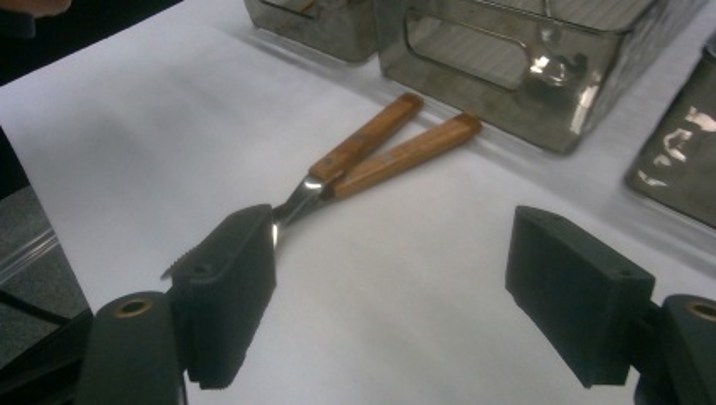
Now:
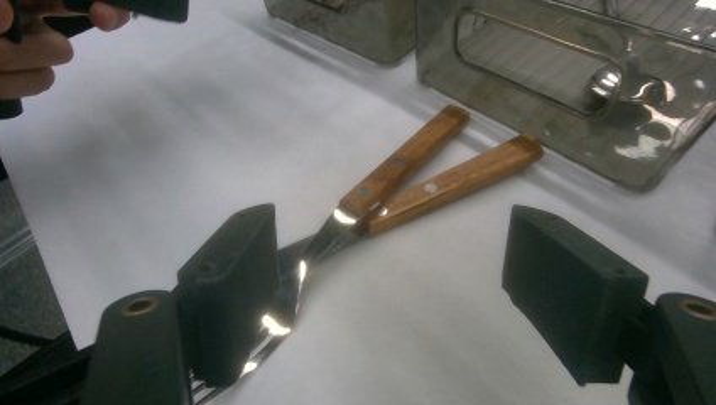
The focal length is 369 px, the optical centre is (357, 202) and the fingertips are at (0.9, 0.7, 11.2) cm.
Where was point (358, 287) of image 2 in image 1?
[326, 247]
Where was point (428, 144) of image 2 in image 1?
[385, 123]
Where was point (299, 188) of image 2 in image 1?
[276, 166]
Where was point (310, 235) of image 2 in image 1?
[284, 204]
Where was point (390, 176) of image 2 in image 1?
[352, 149]
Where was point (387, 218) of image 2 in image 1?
[349, 184]
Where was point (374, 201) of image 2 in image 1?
[337, 169]
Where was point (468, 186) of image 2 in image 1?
[419, 156]
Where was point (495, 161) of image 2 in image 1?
[441, 134]
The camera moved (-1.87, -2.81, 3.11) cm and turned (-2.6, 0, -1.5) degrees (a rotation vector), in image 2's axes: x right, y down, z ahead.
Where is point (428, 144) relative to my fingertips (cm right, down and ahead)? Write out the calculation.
In image 1: (385, 123)
Lens distortion: small
Corrected for the turn = (385, 123) rotated by (2.6, 0, 1.5) degrees = (388, 106)
Parallax in x = 388 - 428 = -40 px
Pixels from centre = 388 - 357 = 31 px
Depth = (focal length × move right - pixels from centre × move ahead) / parallax = (369 × (-1.87) - 31 × 3.11) / (-40) = (-690.03 - 96.41) / (-40) = -786.44 / (-40) = 19.7 cm
Right of the camera = (x - centre x) × depth / focal length = (428 - 357) × 19.7 / 369 = 3.8 cm
Down from the camera = (y - centre y) × depth / focal length = (144 - 202) × 19.7 / 369 = -3.1 cm
From the fingertips = (right, down, depth) - fingertips = (3.8, -3.1, 19.7) - (0.9, 0.7, 11.2) = (2.9, -3.8, 8.5) cm
Would closing now pinch that exact spot? no
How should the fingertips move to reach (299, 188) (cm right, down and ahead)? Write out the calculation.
In image 1: (276, 166)
Lens distortion: small
Corrected for the turn = (276, 166) rotated by (2.6, 0, 1.5) degrees = (277, 147)
Parallax in y = 147 - 188 = -41 px
Pixels from centre = 147 - 202 = -55 px
Depth = (focal length × move down - pixels from centre × move ahead) / parallax = (369 × (-2.81) - (-55) × 3.11) / (-41) = (-1036.89 - (-171.05)) / (-41) = -865.84 / (-41) = 21.1 cm
Right of the camera = (x - centre x) × depth / focal length = (299 - 357) × 21.1 / 369 = -3.3 cm
Down from the camera = (y - centre y) × depth / focal length = (188 - 202) × 21.1 / 369 = -0.8 cm
From the fingertips = (right, down, depth) - fingertips = (-3.3, -0.8, 21.1) - (0.9, 0.7, 11.2) = (-4.2, -1.5, 9.9) cm
Would closing now pinch that exact spot? no
